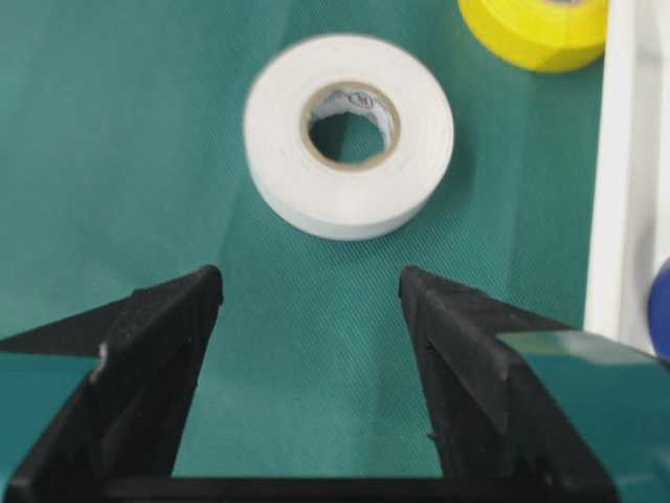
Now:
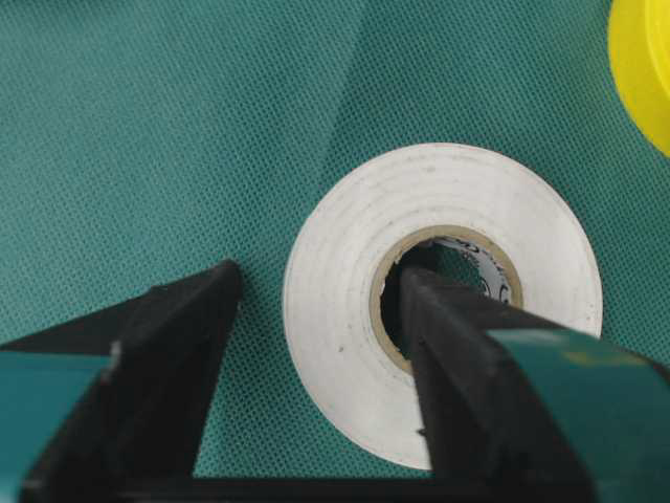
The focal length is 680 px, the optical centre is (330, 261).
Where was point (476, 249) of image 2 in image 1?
[371, 102]
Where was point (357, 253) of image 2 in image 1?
[291, 97]
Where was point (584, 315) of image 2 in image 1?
[441, 131]
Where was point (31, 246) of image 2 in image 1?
[87, 119]
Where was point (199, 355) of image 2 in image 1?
on the gripper
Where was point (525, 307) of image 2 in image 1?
[402, 127]
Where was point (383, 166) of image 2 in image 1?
[306, 48]
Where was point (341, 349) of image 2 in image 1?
[283, 152]
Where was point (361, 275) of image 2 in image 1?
[294, 109]
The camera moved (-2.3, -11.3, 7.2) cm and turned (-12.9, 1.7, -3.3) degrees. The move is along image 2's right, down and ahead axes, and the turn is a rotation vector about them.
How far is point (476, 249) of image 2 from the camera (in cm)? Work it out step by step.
In image 1: (371, 102)
Lens distortion: small
Without the rotation = (371, 102) rotated by (12.9, -1.7, 3.3) degrees = (368, -69)
Parallax in y = -69 - 249 = -318 px
Pixels from centre = -69 - 261 = -330 px
Depth = (focal length * move down - pixels from centre * move ahead) / parallax = (680 * (-11.3) - (-330) * 7.2) / (-318) = (-7684 - (-2376)) / (-318) = -5308 / (-318) = 16.7 cm
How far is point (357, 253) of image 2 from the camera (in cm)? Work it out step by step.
In image 1: (291, 97)
Lens distortion: small
Without the rotation = (291, 97) rotated by (12.9, -1.7, 3.3) degrees = (281, -81)
Parallax in y = -81 - 253 = -334 px
Pixels from centre = -81 - 261 = -342 px
Depth = (focal length * move down - pixels from centre * move ahead) / parallax = (680 * (-11.3) - (-342) * 7.2) / (-334) = (-7684 - (-2462.4)) / (-334) = -5221.6 / (-334) = 15.6 cm
